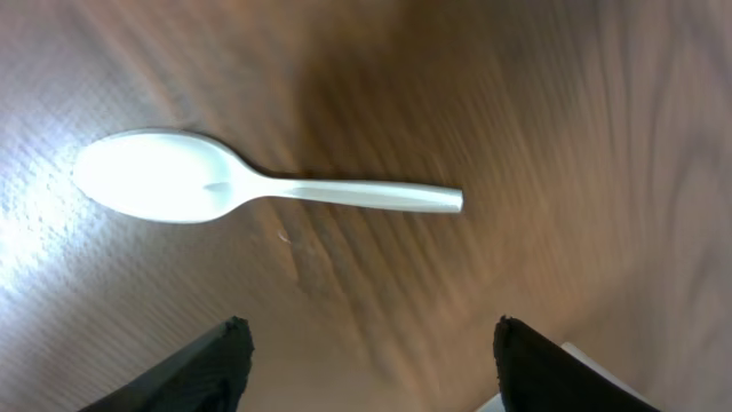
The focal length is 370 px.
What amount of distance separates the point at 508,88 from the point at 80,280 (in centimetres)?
21.6

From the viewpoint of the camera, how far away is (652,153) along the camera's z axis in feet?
0.772

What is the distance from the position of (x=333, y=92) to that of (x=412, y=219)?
7.7 centimetres

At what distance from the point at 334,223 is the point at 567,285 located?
0.580 ft

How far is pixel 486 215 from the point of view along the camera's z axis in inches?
8.33

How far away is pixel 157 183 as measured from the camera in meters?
0.149

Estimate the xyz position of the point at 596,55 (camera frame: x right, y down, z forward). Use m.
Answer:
(0.121, -0.080, 0.196)

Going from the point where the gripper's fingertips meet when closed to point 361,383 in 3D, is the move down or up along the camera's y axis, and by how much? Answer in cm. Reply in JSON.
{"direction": "down", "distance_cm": 7.6}

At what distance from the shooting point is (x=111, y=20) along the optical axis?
129mm

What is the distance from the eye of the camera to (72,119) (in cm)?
13.6

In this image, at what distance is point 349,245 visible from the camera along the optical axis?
0.625ft

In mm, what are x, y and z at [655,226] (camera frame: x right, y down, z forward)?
(204, 14, 261)

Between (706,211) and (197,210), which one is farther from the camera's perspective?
(706,211)

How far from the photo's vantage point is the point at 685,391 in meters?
0.370

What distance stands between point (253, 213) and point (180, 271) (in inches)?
1.68

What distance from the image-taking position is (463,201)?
0.203 meters

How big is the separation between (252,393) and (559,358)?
7.18 inches

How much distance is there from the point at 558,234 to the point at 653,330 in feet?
0.548

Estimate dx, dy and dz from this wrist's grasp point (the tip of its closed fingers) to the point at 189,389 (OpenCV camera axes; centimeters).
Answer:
(-3.3, 0.1, -2.6)

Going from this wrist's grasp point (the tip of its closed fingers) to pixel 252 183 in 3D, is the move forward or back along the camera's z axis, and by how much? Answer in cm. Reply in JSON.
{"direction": "forward", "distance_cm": 6.6}

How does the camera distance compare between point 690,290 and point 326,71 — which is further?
point 690,290

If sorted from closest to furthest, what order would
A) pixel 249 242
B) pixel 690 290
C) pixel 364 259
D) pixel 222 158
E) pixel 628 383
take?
pixel 222 158 < pixel 249 242 < pixel 364 259 < pixel 690 290 < pixel 628 383

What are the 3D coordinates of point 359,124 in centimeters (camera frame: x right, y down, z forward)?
(-0.4, -3.8, 17.0)

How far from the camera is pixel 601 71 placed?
200 millimetres

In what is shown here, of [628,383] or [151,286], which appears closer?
[151,286]

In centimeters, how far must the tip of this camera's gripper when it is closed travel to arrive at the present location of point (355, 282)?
10.5

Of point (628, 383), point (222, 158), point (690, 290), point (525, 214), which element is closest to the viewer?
point (222, 158)
